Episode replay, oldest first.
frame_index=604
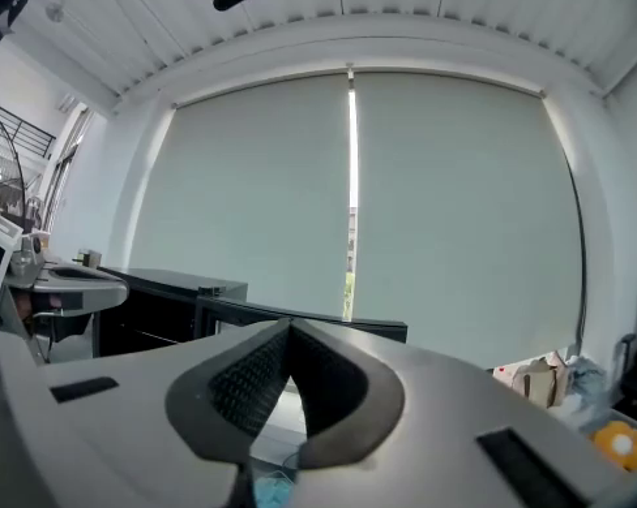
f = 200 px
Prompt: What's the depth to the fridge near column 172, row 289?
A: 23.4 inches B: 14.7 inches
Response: B

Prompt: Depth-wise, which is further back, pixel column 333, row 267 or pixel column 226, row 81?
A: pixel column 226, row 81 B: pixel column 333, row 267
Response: A

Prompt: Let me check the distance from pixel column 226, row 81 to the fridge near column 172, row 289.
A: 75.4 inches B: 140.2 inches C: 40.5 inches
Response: A

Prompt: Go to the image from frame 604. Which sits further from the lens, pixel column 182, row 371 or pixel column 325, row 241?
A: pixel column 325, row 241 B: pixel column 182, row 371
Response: A

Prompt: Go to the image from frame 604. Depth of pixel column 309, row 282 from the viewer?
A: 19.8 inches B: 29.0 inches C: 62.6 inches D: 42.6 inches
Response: D

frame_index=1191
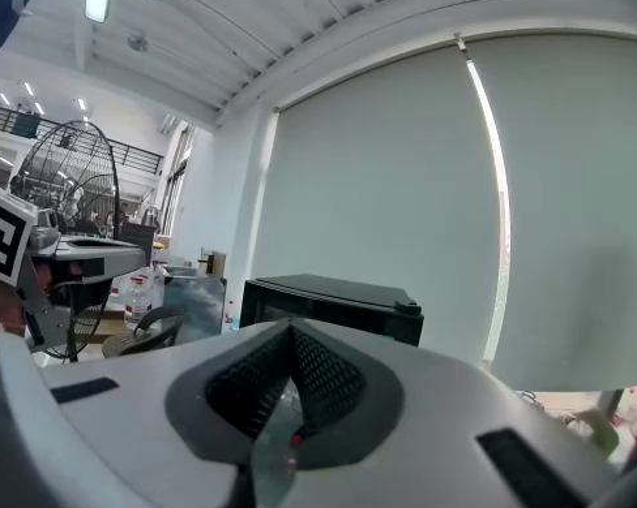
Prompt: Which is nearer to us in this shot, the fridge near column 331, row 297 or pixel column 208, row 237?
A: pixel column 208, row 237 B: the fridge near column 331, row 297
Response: B

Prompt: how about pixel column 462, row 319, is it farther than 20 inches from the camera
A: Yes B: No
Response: A

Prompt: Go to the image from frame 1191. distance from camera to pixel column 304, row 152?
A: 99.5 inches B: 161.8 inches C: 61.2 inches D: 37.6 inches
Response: C

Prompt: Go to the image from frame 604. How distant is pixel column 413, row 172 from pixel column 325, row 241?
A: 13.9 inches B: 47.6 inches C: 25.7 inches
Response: C

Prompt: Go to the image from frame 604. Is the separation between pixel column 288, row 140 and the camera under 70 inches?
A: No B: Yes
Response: B

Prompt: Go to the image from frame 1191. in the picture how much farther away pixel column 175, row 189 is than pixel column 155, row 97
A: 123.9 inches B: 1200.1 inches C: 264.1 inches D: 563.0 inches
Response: A

